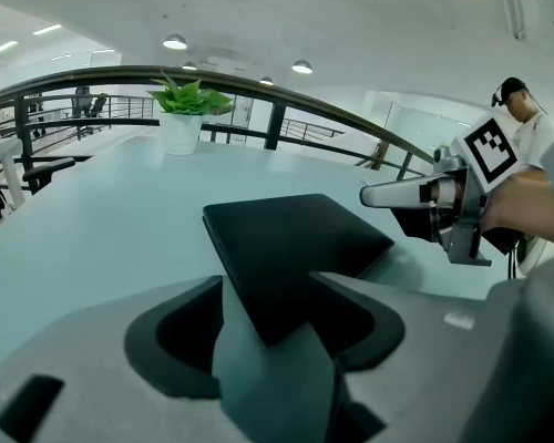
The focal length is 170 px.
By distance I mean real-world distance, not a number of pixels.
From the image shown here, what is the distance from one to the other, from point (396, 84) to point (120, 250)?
167.93 inches

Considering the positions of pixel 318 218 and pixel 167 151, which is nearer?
pixel 318 218

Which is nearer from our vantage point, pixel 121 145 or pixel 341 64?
pixel 121 145

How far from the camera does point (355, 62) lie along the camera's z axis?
2.786 metres

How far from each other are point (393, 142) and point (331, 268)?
1453 mm

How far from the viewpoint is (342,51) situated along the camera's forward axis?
2881mm

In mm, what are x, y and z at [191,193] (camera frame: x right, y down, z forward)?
(-127, -40, 227)

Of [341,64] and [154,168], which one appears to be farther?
[341,64]

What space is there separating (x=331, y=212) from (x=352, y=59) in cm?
500.5

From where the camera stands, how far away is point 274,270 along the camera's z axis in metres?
0.120

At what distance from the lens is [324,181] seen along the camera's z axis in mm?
435

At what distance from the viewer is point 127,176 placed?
0.694ft

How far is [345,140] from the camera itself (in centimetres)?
265.3

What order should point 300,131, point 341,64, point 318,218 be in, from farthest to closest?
point 300,131
point 341,64
point 318,218

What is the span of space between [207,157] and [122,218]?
278mm

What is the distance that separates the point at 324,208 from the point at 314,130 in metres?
5.733

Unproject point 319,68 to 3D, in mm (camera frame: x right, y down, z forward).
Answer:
(1407, -4530, 3743)

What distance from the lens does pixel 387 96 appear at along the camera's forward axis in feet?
11.519

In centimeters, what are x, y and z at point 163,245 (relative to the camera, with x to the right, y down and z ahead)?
(-10.8, 2.6, 14.1)

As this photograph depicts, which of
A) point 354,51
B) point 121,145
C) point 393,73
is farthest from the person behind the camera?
point 354,51

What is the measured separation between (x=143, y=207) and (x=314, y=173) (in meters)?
0.431

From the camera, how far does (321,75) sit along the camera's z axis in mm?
3823

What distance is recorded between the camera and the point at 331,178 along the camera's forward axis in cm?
47.8
